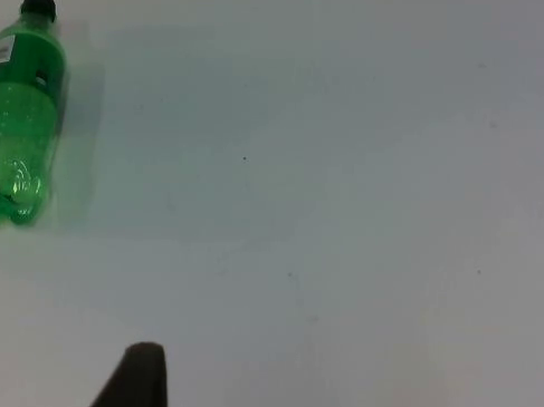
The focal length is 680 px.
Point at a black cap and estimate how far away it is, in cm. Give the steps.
Pixel: (36, 3)
Opposite edges: (24, 0), (55, 9)
Apparent span = sqrt((55 - 24)**2 + (9 - 0)**2) = 32 px
Actual span ~ 2.7 cm
Depth = focal length * actual span / apparent span = 680 * 2.7 / 32 = 57.4 cm
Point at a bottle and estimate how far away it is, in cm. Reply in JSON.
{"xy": [1, 177], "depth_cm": 46.7}
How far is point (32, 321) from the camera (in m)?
0.444
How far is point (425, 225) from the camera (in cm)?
48.2
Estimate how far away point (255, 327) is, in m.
0.435
